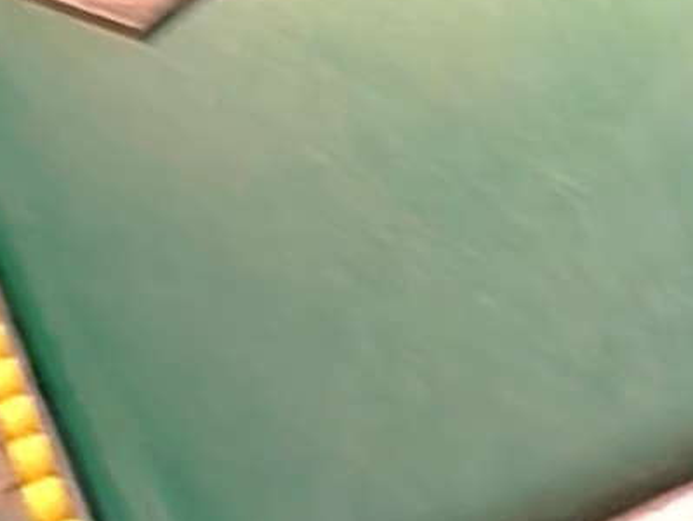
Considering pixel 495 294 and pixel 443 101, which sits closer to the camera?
pixel 495 294

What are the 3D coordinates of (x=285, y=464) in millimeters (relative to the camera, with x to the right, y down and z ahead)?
(-42, 138, 841)

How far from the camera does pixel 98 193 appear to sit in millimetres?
1024

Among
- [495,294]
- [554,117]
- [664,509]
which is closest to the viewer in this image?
[664,509]

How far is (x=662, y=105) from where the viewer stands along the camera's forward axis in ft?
3.63

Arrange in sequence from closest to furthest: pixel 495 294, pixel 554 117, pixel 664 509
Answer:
pixel 664 509 → pixel 495 294 → pixel 554 117

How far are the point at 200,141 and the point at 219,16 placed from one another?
0.613 feet

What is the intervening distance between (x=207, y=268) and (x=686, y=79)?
48.3 cm

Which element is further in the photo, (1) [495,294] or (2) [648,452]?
(1) [495,294]

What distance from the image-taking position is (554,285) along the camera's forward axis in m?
0.97

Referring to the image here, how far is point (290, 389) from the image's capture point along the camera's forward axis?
88.6cm

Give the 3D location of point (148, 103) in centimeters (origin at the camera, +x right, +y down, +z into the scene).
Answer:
(-18.0, -14.3, 111.4)

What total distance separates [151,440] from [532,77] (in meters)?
0.51

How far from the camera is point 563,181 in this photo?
1042 mm

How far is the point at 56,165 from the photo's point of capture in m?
1.05

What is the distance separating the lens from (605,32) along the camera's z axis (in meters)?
1.19

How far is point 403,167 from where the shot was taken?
1.06m

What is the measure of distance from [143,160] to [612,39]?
1.508ft

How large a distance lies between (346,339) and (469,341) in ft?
0.30

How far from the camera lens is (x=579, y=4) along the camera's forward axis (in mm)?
1227

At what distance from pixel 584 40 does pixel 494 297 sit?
13.32 inches

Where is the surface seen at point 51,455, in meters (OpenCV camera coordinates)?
(-0.188, 0.124, 0.784)
